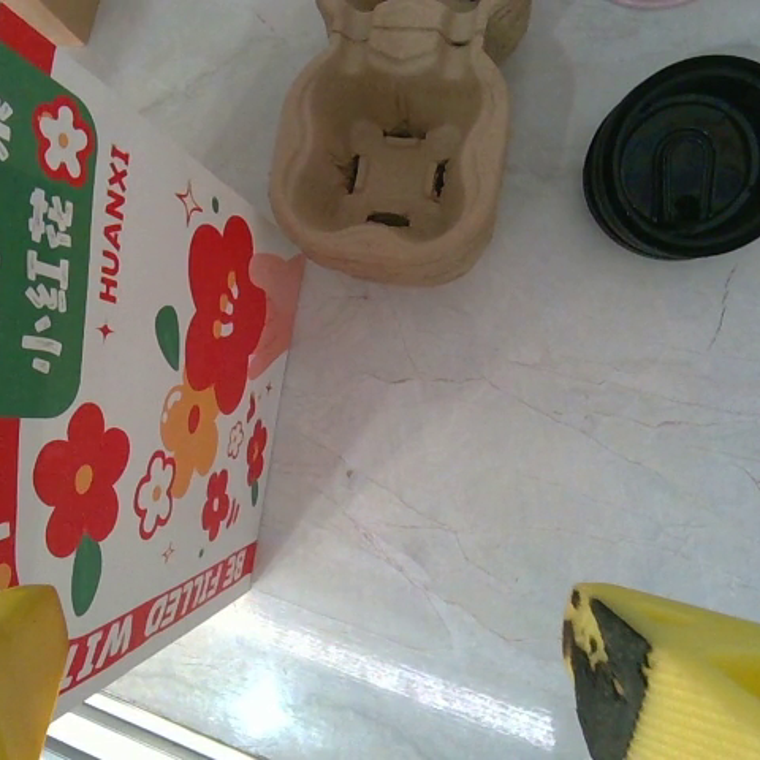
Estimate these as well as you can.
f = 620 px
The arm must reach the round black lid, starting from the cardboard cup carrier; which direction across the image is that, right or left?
Right.

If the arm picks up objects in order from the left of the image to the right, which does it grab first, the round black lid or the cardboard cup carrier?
The cardboard cup carrier.

